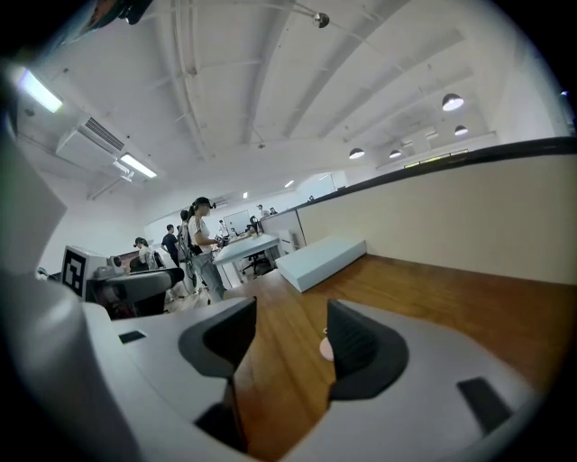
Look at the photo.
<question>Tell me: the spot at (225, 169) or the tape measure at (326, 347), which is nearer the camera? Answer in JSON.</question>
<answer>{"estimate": "tape measure at (326, 347)"}</answer>
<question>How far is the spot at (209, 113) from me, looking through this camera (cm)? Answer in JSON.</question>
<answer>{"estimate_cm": 200.9}</answer>
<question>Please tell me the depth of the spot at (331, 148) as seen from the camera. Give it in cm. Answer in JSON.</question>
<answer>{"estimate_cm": 444.2}</answer>
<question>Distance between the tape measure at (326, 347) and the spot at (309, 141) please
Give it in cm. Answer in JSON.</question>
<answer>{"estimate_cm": 515.5}</answer>
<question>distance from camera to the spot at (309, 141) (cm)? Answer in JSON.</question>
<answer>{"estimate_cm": 415.2}</answer>
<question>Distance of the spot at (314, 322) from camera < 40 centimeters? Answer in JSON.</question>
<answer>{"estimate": true}</answer>
